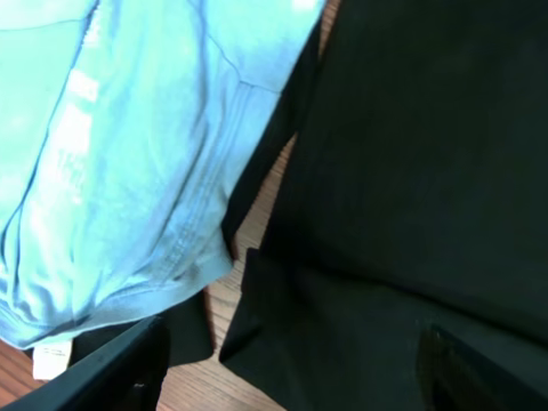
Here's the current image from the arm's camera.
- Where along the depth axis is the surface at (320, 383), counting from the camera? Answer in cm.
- Looks like 27.0 cm.
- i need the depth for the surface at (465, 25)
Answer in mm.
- It's roughly 206 mm from the lens.
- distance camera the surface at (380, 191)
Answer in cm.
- 23.4 cm.
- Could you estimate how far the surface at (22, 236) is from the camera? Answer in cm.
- Roughly 27.8 cm from the viewpoint.
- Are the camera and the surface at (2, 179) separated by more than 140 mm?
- yes
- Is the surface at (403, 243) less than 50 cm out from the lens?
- yes
